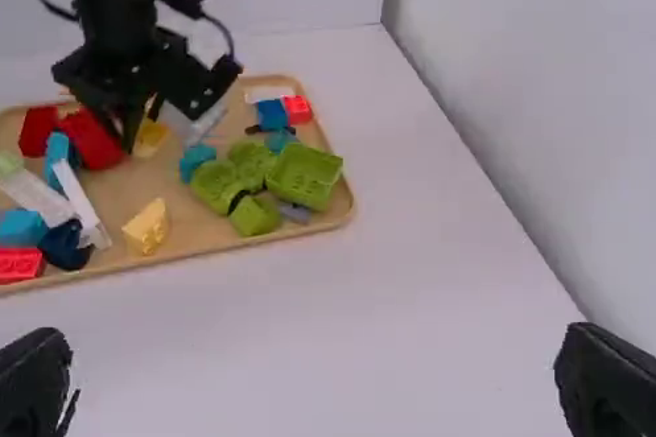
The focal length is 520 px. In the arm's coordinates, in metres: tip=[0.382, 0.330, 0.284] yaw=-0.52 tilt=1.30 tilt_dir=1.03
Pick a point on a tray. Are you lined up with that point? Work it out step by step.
Tray: at (184, 251)
Spot straight below the gripper: below the picture
Offset right in the picture ≈ -0.104 m
Offset up in the picture ≈ 0.263 m
Picture right, in the arm's axes = (cos(yaw), sin(yaw)) = (cos(-0.52), sin(-0.52)) = (0.868, -0.497)
Picture up, in the arm's axes = (-sin(yaw), cos(yaw)) = (0.497, 0.868)
Move = offset right × picture right + offset up × picture up = -0.104 × (0.868, -0.497) + 0.263 × (0.497, 0.868) = (0.040, 0.280) m
New position = tip + move = (0.382, 0.330) + (0.040, 0.280) = (0.422, 0.610) m
Length of the move = √(0.040² + 0.280²) = 0.283 m
Lined up (within 0.02 m)? 0.283 ≥ 0.02, so no
